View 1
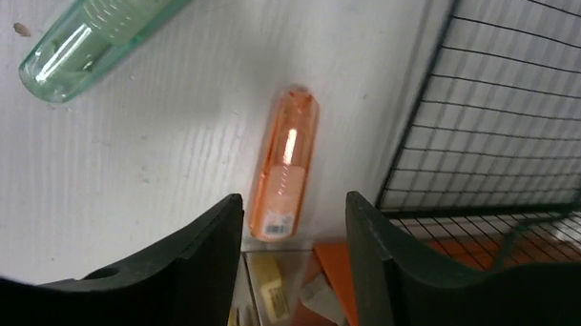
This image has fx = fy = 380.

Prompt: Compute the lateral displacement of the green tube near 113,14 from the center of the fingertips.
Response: 65 mm left.

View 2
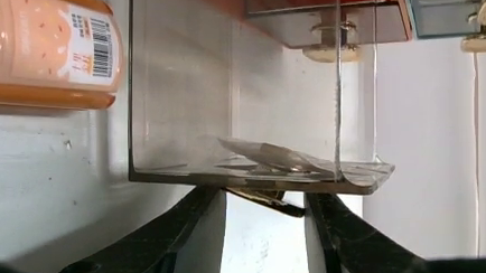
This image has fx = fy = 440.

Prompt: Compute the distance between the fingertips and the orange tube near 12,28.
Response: Approximately 90 mm.

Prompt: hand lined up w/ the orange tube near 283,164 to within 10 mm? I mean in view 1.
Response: No.

